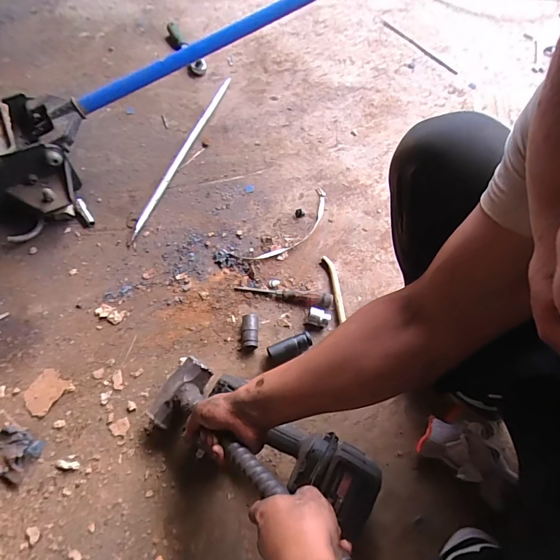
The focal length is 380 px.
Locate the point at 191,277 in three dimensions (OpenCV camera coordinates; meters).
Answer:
(-0.177, -0.005, 0.754)

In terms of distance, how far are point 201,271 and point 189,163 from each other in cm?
29.5

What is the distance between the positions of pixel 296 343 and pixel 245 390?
21.3 cm

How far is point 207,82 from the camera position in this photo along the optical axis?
1.036m

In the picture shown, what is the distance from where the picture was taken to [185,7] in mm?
1164

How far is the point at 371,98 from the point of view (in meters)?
1.000

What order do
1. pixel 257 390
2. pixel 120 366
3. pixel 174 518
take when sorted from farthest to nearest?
pixel 120 366 → pixel 174 518 → pixel 257 390

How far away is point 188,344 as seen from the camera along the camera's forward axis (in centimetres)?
68.5

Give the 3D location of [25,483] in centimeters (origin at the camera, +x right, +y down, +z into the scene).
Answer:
(-37.9, 30.4, 56.5)

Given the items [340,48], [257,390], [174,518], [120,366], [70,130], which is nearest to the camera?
[257,390]

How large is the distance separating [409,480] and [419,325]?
356mm

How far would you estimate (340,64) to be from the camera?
1049mm

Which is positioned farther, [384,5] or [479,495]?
[384,5]

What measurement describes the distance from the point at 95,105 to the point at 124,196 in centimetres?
18.6

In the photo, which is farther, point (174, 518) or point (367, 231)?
point (367, 231)

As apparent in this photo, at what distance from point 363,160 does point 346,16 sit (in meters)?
0.557

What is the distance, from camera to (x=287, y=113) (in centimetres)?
96.7

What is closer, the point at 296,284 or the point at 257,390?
the point at 257,390

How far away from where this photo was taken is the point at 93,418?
0.615 m

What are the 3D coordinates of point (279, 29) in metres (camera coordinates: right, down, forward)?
(-0.002, -0.713, 1.080)

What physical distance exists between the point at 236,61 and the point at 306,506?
1.078 meters

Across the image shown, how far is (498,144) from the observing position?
334 mm

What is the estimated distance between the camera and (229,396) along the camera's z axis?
18.63 inches
